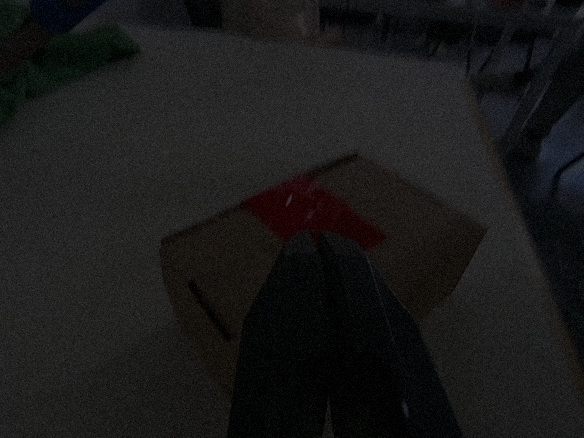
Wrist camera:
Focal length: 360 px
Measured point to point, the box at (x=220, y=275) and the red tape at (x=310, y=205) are 2 inches apart.
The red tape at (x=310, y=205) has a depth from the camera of 7 inches.
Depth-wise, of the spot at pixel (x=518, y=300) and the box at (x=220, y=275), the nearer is the box at (x=220, y=275).
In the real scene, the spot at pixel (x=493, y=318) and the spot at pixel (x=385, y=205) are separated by 4 inches, point to point.
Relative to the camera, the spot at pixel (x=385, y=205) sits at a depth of 7 inches.
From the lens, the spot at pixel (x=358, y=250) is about 3 inches away.
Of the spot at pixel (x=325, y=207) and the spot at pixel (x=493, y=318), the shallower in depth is the spot at pixel (x=325, y=207).
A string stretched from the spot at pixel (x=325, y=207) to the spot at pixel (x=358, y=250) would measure 4 inches.
